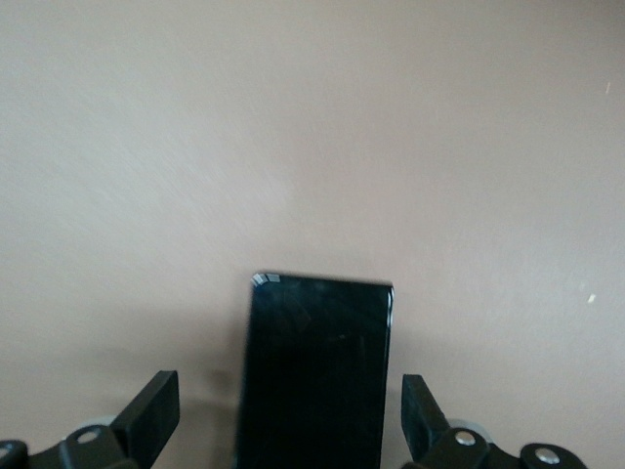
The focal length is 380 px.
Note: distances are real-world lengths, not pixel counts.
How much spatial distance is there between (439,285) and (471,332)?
3.2 cm

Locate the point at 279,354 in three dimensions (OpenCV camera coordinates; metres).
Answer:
(-0.015, 0.048, 0.157)

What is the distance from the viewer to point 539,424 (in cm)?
21.1

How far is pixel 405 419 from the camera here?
0.14m

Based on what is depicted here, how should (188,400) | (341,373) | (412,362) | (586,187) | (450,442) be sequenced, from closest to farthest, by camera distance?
(450,442), (341,373), (188,400), (412,362), (586,187)

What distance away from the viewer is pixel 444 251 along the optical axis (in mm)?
205

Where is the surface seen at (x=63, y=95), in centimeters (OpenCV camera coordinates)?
(-11.8, -6.7, 17.5)

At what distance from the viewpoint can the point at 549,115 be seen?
0.728 ft

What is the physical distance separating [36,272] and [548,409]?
0.27m

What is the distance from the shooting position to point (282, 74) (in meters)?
0.19

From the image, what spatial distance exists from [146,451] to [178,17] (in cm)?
19.1

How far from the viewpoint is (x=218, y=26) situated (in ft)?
0.62

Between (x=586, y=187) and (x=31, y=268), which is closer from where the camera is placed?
(x=31, y=268)

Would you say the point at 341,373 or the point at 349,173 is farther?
the point at 349,173

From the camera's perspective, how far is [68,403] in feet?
0.56

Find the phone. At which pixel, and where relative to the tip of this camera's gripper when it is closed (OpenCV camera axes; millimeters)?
(318, 372), offset (12, -7, -7)

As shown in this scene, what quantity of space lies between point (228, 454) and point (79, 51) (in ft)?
0.67

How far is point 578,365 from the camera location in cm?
21.8
